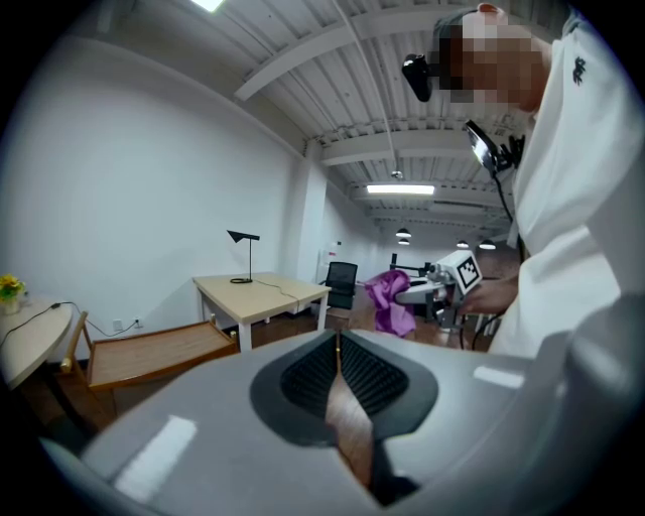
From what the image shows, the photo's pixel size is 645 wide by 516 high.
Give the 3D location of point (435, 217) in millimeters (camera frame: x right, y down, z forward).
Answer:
(3633, -1268, 4278)

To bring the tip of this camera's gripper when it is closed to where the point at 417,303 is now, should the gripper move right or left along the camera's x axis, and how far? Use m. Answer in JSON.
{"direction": "right", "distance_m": 0.167}

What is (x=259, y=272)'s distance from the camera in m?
1.815

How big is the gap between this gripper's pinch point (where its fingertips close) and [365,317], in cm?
266.1

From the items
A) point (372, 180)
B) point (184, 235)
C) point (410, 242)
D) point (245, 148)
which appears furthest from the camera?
point (410, 242)

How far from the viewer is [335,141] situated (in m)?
2.095

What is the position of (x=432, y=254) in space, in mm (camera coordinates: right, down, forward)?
(3763, -39, 4678)

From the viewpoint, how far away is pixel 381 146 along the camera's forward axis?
1.690m

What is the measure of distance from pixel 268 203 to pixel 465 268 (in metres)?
1.991

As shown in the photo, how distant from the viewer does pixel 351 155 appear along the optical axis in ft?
6.352

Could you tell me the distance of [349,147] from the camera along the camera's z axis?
1944 mm

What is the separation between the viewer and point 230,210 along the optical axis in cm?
139.5

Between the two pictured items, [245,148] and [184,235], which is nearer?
[184,235]

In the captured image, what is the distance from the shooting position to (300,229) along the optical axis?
210.3 cm

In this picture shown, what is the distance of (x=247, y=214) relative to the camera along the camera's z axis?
1577mm

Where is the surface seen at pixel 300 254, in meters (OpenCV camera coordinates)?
(-0.353, -0.016, 2.156)

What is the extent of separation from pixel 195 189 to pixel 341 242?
10.222ft

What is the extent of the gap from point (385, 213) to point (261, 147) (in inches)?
178.74

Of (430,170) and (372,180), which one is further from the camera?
(372,180)

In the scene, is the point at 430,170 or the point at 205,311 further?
the point at 430,170

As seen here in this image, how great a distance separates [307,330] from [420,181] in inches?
142.02

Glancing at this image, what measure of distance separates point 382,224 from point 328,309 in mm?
4116

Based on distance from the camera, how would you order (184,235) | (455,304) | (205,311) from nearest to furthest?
(455,304)
(184,235)
(205,311)

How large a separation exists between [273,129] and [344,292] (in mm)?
2409

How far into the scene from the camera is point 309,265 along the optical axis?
7.791 feet

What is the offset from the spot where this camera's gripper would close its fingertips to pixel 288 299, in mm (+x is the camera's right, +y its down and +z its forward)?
(-266, 258, 917)

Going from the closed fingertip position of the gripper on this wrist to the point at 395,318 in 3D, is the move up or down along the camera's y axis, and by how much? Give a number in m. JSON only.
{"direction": "down", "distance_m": 0.063}
